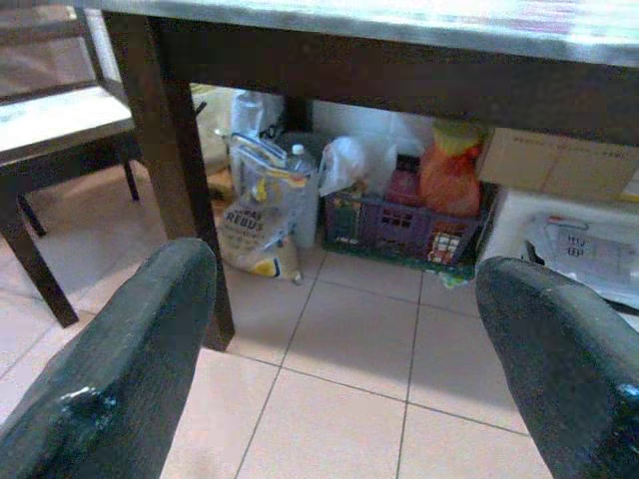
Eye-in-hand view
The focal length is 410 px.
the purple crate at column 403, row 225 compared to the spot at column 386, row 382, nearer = the spot at column 386, row 382
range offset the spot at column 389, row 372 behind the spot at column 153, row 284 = 32.5 in
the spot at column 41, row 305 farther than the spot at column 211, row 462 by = 9.2 in
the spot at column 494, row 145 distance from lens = 35.0 in
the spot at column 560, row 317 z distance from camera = 2.8 in
